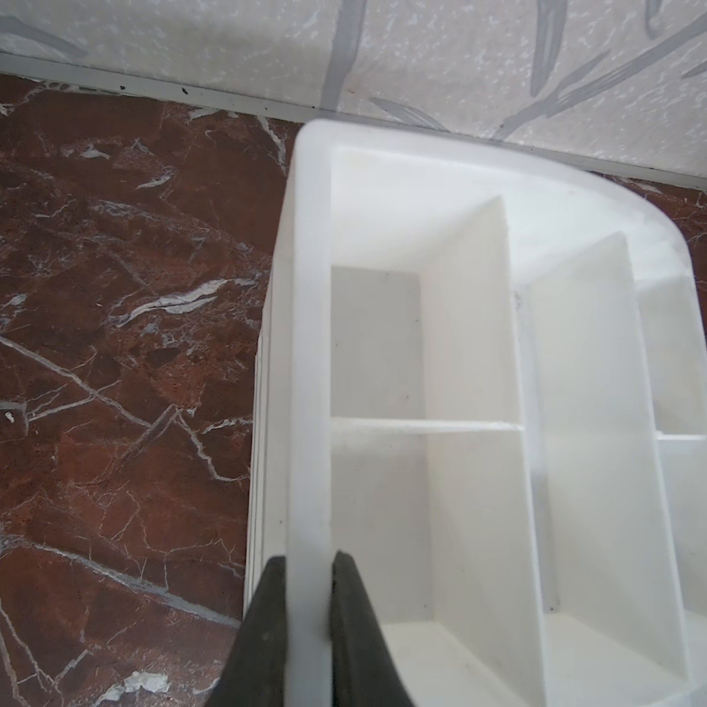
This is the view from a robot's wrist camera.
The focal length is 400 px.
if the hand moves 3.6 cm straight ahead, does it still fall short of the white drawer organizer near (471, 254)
Yes.

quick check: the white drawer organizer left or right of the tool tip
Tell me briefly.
Confirmed: right.

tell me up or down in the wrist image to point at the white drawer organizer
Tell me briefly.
Up, toward the white drawer organizer.

